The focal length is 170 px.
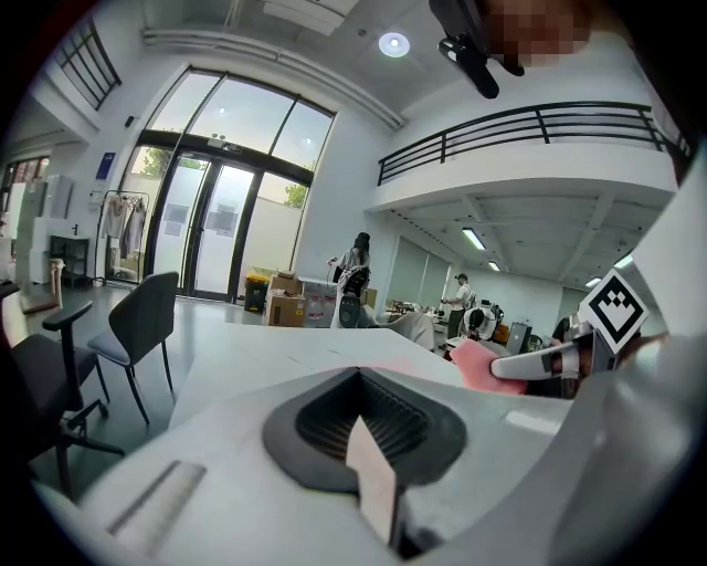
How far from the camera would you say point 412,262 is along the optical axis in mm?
4177

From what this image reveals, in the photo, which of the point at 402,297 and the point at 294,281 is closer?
the point at 294,281

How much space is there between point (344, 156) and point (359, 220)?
4.162 ft

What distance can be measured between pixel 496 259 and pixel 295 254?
5301 mm

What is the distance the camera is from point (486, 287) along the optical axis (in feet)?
15.346

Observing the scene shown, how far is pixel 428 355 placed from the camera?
0.522 metres

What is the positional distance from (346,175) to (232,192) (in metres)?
1.979

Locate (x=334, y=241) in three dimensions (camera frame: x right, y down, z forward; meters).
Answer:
(-0.383, -0.799, 2.909)

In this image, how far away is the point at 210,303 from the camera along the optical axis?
209.1cm

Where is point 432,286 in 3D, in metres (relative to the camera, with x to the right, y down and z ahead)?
(2.327, 0.016, 4.815)

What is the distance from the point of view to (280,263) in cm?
270.5

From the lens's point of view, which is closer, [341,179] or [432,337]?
[432,337]

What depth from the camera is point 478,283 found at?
16.046 feet

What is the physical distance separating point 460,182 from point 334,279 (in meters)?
2.118

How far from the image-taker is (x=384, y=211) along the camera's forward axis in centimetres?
335.6

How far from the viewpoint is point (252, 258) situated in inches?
96.82

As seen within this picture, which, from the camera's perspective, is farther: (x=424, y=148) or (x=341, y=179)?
(x=341, y=179)

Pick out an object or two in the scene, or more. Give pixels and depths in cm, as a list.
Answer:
- cloth (477, 365): 17.5 cm
